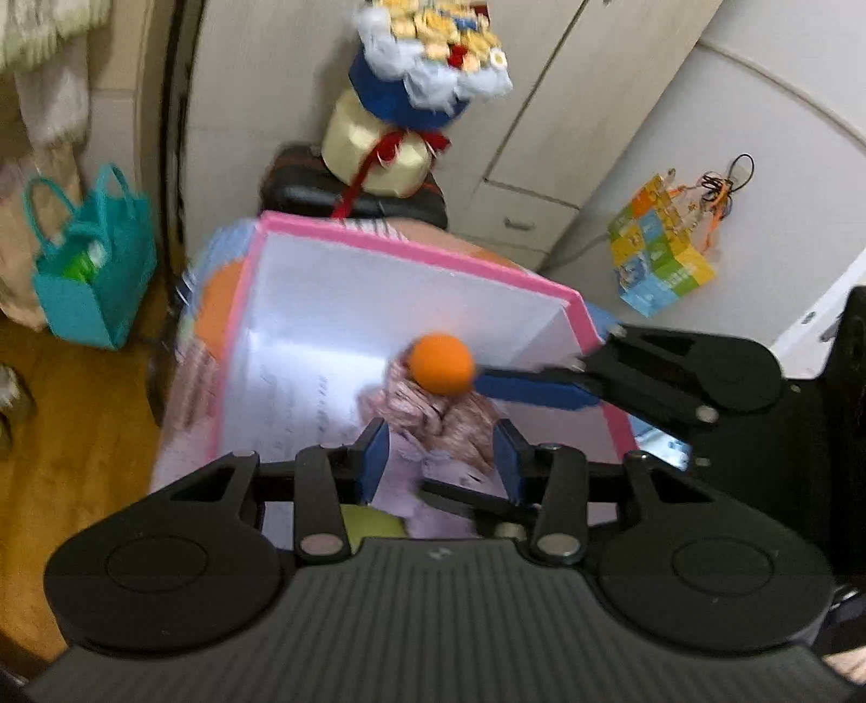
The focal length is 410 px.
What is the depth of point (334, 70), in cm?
63.2
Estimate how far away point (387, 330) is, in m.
0.26
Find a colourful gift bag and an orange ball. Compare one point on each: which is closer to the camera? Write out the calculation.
Colourful gift bag: pixel (94, 313), depth ≈ 53.6 cm
Orange ball: pixel (440, 362), depth ≈ 25.3 cm
Comparison: 25.3 < 53.6
Answer: orange ball
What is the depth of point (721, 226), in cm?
67.9
